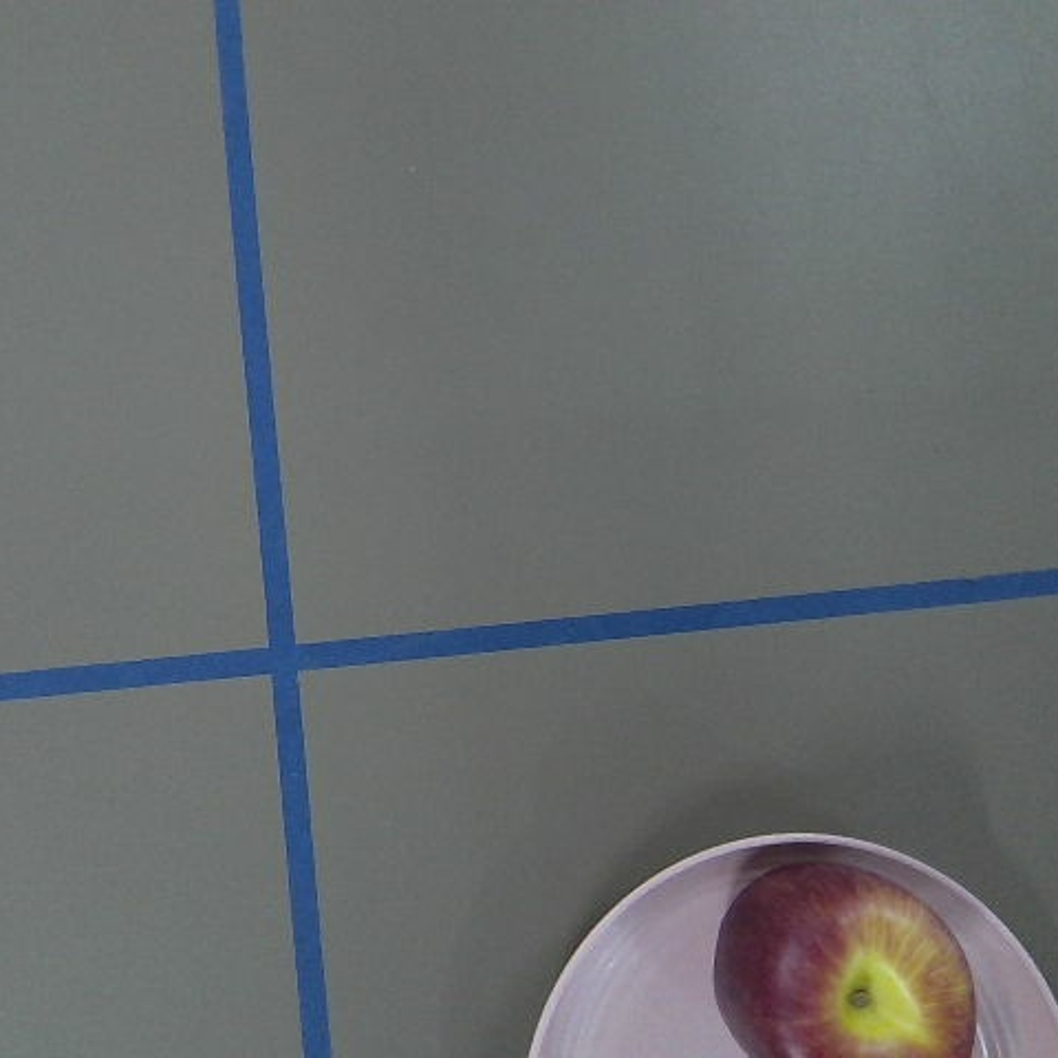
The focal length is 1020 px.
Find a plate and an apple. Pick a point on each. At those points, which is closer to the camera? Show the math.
Plate: pixel (633, 992), depth ≈ 37.4 cm
Apple: pixel (834, 959), depth ≈ 31.8 cm
Compare the depths: 31.8 < 37.4
Closer: apple
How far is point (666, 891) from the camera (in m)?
0.37
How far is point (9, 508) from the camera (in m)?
0.39
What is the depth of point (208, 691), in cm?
38.8
